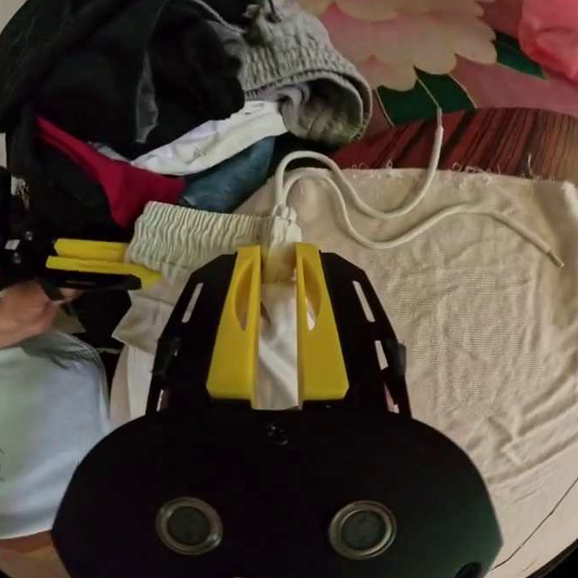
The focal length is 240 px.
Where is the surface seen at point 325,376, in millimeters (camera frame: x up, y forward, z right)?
(-25, 68, 10)

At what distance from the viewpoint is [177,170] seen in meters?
0.176

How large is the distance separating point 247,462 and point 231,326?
0.043 meters

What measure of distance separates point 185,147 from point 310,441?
0.213 m

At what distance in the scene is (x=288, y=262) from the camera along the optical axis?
0.127 metres

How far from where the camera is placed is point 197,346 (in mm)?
73

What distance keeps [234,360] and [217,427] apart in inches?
0.89

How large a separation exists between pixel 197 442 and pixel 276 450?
0.057 feet

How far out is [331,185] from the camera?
5.90 inches

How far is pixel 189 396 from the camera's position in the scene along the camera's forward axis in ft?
0.202

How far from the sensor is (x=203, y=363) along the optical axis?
2.71 inches

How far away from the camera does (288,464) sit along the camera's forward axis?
45 millimetres

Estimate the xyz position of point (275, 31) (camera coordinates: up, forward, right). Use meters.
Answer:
(0.199, 0.120, -0.008)

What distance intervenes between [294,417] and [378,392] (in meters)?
0.026

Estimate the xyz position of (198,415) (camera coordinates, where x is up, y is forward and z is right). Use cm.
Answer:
(-3.1, 5.2, -2.1)

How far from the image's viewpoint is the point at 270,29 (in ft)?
0.391

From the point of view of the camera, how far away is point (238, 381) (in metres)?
0.066
